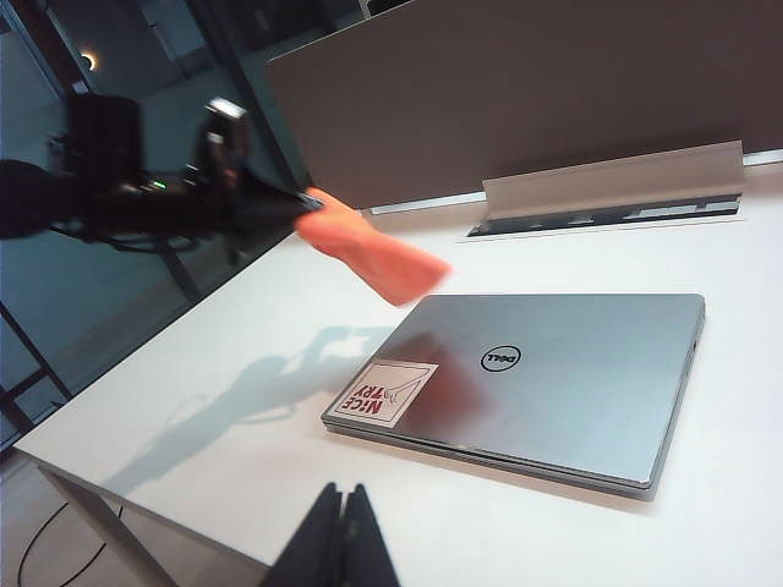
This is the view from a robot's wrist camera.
Hey, is the silver-grey laptop at 560,388 within 9 inches of your fingertips right now?

no

Hey, is the orange rag at 398,269 within 25 inches of your fingertips right now?

yes

